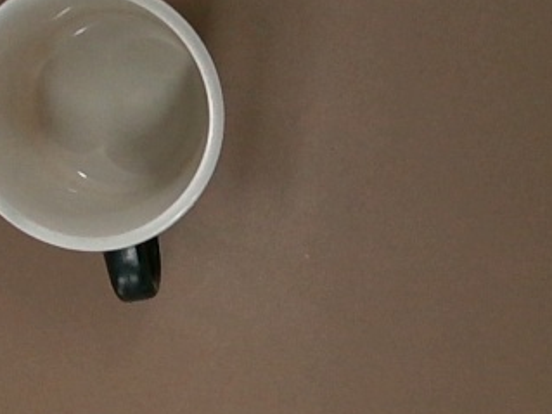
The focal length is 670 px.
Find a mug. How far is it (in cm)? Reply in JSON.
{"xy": [89, 115], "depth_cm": 31.8}
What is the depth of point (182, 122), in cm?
31.9
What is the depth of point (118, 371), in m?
0.347
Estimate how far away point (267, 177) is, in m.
0.325
